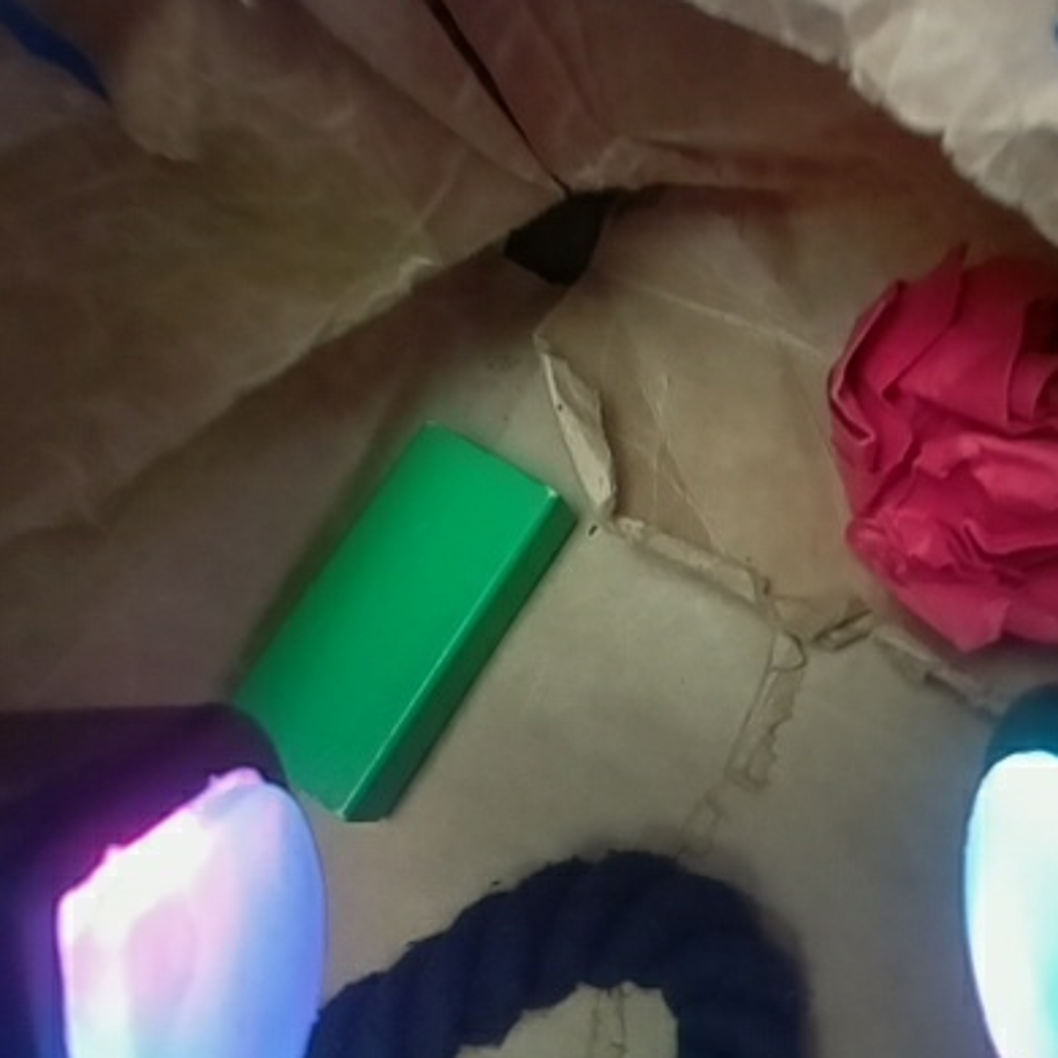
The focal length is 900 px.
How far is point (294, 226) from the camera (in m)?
0.113
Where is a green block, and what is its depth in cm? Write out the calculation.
Position in the image: (367, 671)
Opposite edges: (320, 572), (475, 671)
Size in the image = sqrt((475 - 320)^2 + (671 - 572)^2) = 184 px
Physical size: about 3.1 cm
Distance = focal length * physical size / size in the image = 900 * 3.1 / 184 = 15.2 cm
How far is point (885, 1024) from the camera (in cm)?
13.0
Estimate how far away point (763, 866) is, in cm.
14.0
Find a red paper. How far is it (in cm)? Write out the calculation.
Position in the image: (1013, 511)
Opposite edges: (917, 283), (1057, 642)
Size in the image = sqrt((1057 - 917)^2 + (642 - 283)^2) = 385 px
Physical size: about 5.5 cm
Distance = focal length * physical size / size in the image = 900 * 5.5 / 385 = 12.9 cm
